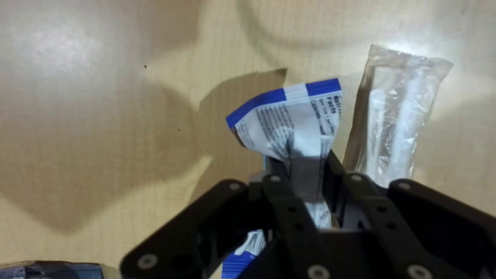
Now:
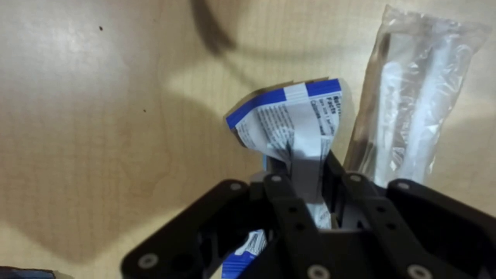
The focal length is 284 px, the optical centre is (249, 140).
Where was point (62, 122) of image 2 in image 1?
[112, 140]
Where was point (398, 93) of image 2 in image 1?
[382, 114]
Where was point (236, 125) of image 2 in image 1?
moved
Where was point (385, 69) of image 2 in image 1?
[371, 94]
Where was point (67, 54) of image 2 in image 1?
[118, 87]
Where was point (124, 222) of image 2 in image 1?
[160, 221]
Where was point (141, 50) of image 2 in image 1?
[178, 82]
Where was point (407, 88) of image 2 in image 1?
[389, 109]
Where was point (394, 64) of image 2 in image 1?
[378, 91]
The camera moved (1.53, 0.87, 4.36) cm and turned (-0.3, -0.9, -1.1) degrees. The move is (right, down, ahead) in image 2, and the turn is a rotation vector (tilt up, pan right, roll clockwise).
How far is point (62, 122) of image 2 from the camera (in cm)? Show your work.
In image 1: (112, 140)
Lens distortion: small
Without the rotation = (112, 140) rotated by (0.3, 0.9, 1.1) degrees = (117, 136)
Shift in x = 117 - 62 = 55 px
Pixels from centre = 117 - 249 = -132 px
Depth = (focal length * move right - pixels from centre * move ahead) / shift = (284 * 1.53 - (-132) * 4.36) / 55 = (434.52 - (-575.52)) / 55 = 1010.04 / 55 = 18.4 cm
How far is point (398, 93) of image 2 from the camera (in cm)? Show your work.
In image 1: (382, 114)
Lens distortion: small
Without the rotation = (382, 114) rotated by (0.3, 0.9, 1.1) degrees = (388, 115)
Shift in y = 115 - 93 = 22 px
Pixels from centre = 115 - 140 = -25 px
Depth = (focal length * move down - pixels from centre * move ahead) / shift = (284 * 0.87 - (-25) * 4.36) / 22 = (247.08 - (-109)) / 22 = 356.08 / 22 = 16.2 cm
